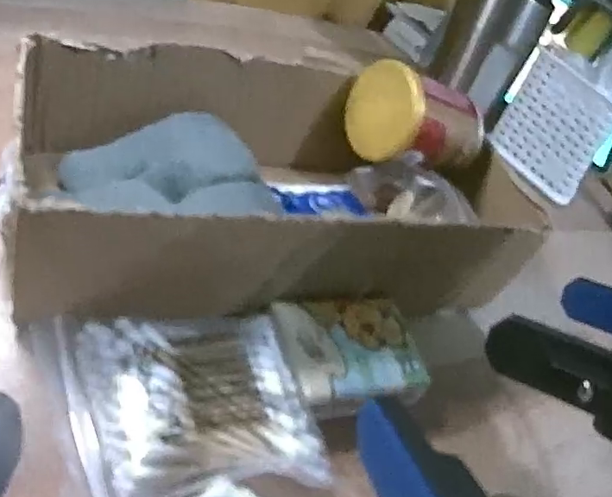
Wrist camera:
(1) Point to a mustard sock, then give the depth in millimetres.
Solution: not visible
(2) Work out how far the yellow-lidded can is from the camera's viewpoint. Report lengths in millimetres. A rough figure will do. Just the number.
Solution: 263
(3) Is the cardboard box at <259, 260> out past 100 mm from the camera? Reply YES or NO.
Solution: YES
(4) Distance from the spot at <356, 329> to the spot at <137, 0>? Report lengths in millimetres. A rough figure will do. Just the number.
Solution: 398
